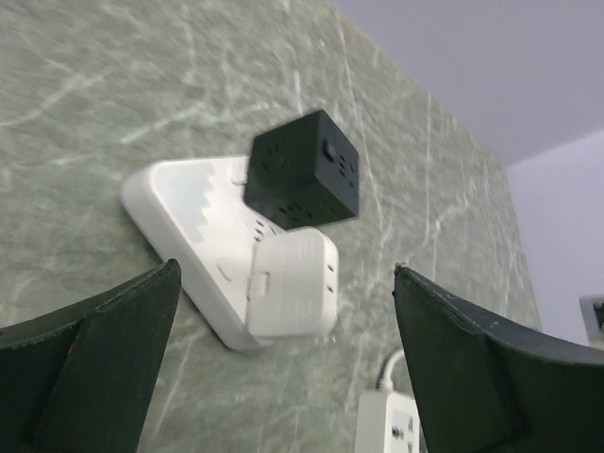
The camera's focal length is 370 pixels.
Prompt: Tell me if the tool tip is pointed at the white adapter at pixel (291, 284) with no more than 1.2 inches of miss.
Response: No.

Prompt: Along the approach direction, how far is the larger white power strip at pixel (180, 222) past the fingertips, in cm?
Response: About 5.2 centimetres.

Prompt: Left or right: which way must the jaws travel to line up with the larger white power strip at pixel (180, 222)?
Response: Left.

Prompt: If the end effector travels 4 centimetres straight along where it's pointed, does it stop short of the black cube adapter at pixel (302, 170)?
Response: Yes.

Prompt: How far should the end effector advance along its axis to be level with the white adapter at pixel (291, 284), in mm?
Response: About 33 millimetres.

